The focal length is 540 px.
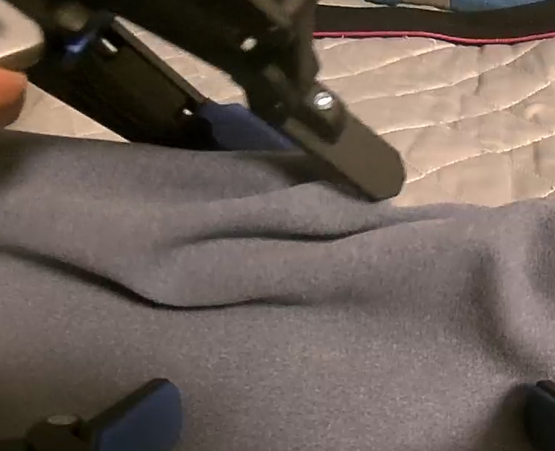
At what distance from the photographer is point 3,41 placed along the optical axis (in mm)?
132

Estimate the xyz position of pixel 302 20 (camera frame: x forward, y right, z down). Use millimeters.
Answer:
(127, 5, -50)

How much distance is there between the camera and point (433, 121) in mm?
284

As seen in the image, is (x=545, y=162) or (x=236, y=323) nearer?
(x=236, y=323)

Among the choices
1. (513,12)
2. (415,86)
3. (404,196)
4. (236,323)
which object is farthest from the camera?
(513,12)

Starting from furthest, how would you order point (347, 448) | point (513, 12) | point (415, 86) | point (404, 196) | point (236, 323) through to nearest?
point (513, 12) > point (415, 86) > point (404, 196) > point (236, 323) > point (347, 448)

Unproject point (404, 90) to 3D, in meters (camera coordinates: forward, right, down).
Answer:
(0.318, 0.076, -0.083)

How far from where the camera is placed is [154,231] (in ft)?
0.494

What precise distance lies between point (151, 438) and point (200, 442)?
1.8 cm

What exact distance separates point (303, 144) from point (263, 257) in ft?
0.115

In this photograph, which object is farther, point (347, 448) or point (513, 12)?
point (513, 12)

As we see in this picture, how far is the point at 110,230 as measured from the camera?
15.2cm

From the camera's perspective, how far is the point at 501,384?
0.429 ft

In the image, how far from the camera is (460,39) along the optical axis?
14.16 inches

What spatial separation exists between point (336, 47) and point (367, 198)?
0.232 meters

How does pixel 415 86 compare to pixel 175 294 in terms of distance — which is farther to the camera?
pixel 415 86

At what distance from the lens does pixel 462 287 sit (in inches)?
5.59

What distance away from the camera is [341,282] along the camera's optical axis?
145mm

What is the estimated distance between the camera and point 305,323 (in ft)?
0.474

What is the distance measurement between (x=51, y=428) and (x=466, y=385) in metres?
0.102

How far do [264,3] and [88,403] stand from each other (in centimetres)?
10.7

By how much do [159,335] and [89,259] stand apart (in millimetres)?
31

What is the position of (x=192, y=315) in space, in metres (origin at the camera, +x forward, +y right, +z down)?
(0.146, -0.024, 0.024)
